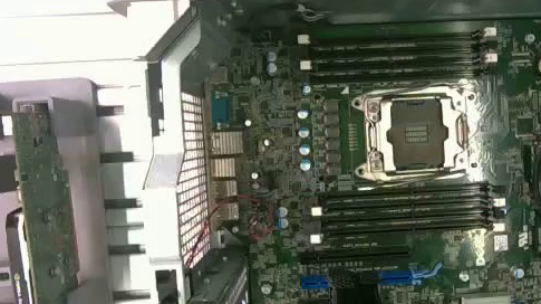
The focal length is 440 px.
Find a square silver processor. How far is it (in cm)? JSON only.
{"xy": [417, 127], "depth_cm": 35.9}
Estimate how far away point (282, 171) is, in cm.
35.8
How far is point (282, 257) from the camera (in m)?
0.361
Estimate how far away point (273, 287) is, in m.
0.362
